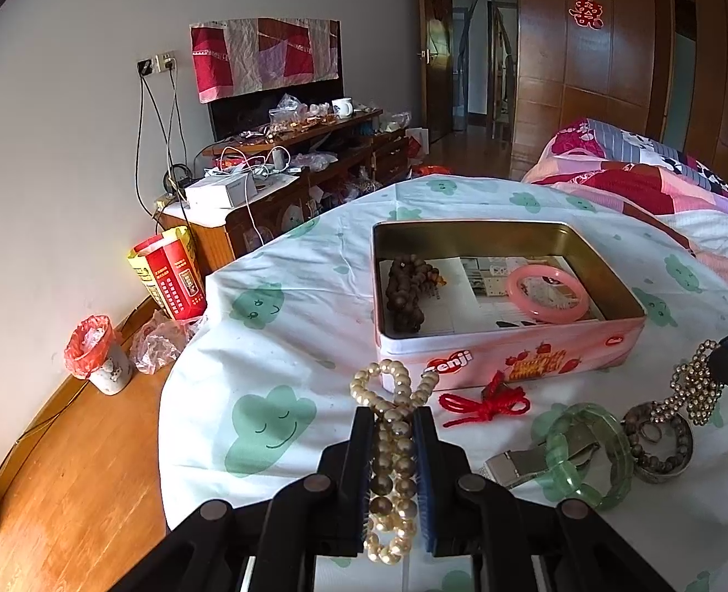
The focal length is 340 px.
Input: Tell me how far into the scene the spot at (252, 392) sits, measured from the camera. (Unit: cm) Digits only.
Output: 20.0
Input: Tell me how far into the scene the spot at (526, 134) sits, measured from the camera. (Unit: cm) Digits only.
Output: 258.8
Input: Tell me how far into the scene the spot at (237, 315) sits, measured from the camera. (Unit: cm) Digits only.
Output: 25.9
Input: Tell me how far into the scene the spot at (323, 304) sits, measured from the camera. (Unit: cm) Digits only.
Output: 27.9
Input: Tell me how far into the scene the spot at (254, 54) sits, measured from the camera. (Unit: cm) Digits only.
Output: 114.2
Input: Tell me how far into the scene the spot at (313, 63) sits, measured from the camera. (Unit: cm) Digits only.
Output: 145.2
